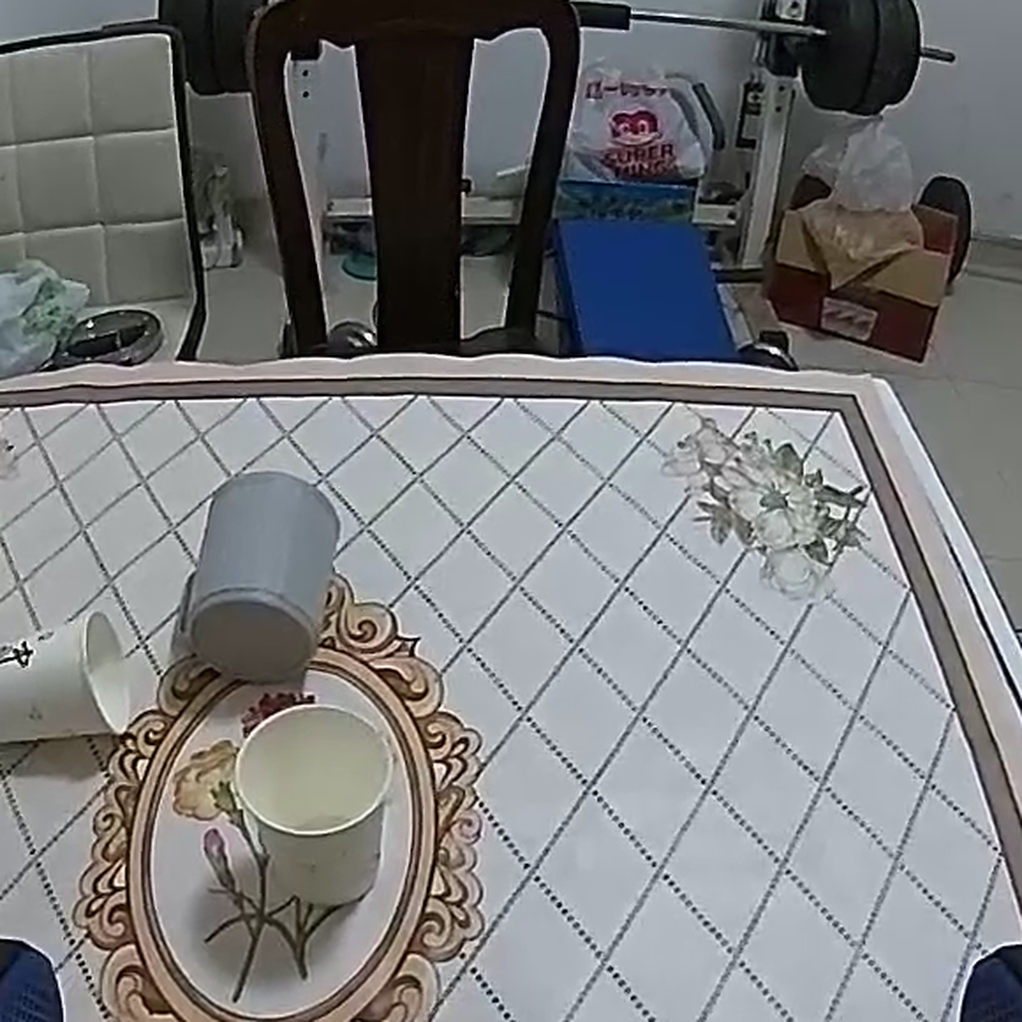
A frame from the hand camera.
Suppose the image is cut in two down the middle and only the left piece is saved. Is the grey mug in the saved piece?
Answer: Yes
If the white printed cup and the grey mug traded places in a tray, with the white printed cup moving to where the grey mug is, which way in the image would the white printed cup move, right or left?
Answer: Right
